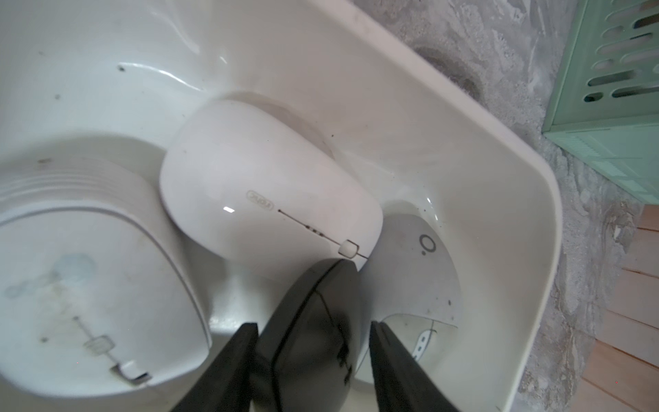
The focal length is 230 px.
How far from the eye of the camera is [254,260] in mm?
98

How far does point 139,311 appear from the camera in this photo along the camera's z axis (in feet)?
0.264

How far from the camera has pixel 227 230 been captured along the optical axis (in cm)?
9.1

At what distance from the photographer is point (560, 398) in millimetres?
340

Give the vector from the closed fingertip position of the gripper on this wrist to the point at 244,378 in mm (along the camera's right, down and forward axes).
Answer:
(-24, 4, -18)

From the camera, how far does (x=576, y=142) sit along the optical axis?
216mm

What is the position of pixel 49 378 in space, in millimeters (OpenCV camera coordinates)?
(-86, 53, 74)

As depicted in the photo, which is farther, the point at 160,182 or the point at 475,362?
the point at 475,362

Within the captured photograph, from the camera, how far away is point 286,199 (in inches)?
3.73

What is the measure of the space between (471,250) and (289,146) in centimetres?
13.9

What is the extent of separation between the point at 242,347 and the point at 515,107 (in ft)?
0.841

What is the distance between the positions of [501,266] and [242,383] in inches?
5.97

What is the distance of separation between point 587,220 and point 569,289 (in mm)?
85

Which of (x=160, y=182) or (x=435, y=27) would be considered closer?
(x=160, y=182)

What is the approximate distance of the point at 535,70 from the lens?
0.650ft

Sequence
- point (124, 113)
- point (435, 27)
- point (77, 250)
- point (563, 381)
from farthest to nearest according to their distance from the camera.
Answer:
1. point (563, 381)
2. point (435, 27)
3. point (124, 113)
4. point (77, 250)

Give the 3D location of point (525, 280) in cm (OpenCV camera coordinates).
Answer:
(11.8, 4.1, 13.0)

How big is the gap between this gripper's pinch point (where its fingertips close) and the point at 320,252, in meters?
0.031

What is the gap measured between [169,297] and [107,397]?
0.045 m

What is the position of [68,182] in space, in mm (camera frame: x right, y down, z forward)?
(-74, -6, 68)

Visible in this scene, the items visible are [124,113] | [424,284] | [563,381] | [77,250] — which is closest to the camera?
[77,250]

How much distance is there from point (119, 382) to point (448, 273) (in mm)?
158

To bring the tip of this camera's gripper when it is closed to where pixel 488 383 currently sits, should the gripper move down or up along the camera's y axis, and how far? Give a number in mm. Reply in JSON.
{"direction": "down", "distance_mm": 46}

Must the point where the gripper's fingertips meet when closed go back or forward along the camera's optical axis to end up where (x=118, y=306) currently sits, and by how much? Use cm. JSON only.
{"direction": "back", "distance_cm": 1.8}

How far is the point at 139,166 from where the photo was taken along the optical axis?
95 millimetres

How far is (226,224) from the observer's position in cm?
9.0
